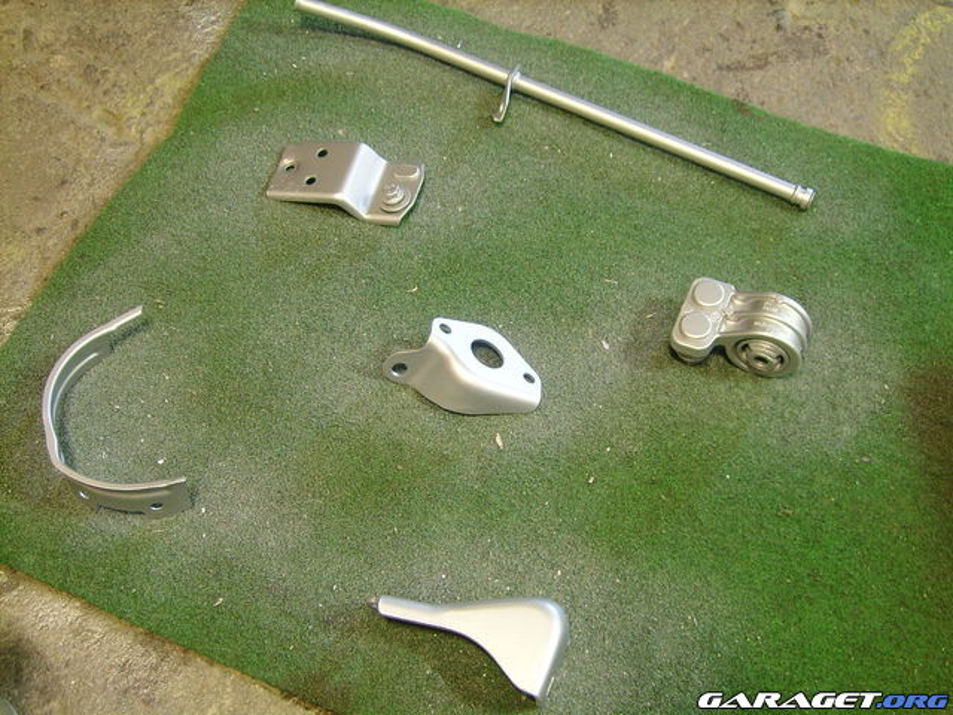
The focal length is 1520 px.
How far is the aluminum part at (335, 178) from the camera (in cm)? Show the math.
Endpoints: (277, 162), (419, 196)
Real size ≈ 11.3 cm
Size in the image = √((419 - 277)² + (196 - 162)²) = 146 px
Depth = focal length · real size / size in the image = 1520 · 11.3 / 146 = 117.6 cm
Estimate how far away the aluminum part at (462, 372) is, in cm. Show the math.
Endpoints: (383, 364), (541, 398)
Real size ≈ 11.5 cm
Size in the image = √((541 - 383)² + (398 - 364)²) = 162 px
Depth = focal length · real size / size in the image = 1520 · 11.5 / 162 = 107.9 cm
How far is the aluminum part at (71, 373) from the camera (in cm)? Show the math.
Endpoints: (110, 320), (161, 516)
Real size ≈ 14.1 cm
Size in the image = √((161 - 110)² + (516 - 320)²) = 203 px
Depth = focal length · real size / size in the image = 1520 · 14.1 / 203 = 105.6 cm
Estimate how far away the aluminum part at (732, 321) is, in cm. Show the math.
Endpoints: (676, 315), (808, 345)
Real size ≈ 9.6 cm
Size in the image = √((808 - 676)² + (345 - 315)²) = 135 px
Depth = focal length · real size / size in the image = 1520 · 9.6 / 135 = 108.1 cm
